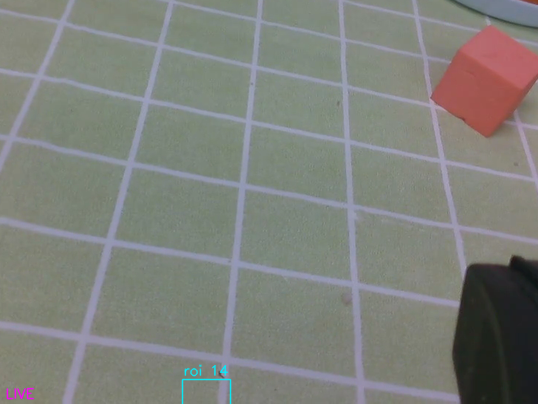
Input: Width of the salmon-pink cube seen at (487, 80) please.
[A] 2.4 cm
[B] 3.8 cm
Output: B
